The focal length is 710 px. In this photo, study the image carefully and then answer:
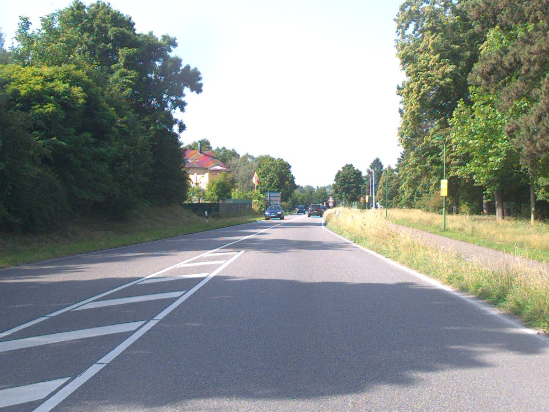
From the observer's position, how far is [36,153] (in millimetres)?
29563

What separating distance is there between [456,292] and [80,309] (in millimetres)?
6392

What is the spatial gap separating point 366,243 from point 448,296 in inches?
556

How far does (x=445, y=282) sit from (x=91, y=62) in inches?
1475

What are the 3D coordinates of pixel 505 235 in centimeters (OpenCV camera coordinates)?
(960, 118, 2908)

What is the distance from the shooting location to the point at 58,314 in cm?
1007

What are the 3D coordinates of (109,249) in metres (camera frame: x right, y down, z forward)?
(-5.64, 1.43, 24.80)

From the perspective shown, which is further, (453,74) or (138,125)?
(453,74)

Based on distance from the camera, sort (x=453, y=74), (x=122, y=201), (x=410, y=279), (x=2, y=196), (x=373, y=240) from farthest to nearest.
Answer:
(x=453, y=74)
(x=122, y=201)
(x=2, y=196)
(x=373, y=240)
(x=410, y=279)

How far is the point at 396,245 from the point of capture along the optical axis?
20.6 m

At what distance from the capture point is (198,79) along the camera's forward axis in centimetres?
4817

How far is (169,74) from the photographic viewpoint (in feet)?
152

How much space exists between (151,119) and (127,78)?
15.4 ft

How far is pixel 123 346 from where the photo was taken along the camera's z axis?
7.82 metres

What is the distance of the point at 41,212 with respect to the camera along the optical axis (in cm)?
2753

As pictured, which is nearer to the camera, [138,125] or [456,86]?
[138,125]

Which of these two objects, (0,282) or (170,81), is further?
(170,81)

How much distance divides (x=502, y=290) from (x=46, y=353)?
22.8ft

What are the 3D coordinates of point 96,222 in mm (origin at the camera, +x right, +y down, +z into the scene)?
(-8843, 770, 36265)

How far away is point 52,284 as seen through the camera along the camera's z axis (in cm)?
1403

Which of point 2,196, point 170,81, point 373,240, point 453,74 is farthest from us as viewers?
point 453,74

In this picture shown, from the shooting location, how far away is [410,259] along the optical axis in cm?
1829

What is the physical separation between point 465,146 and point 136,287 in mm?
30765
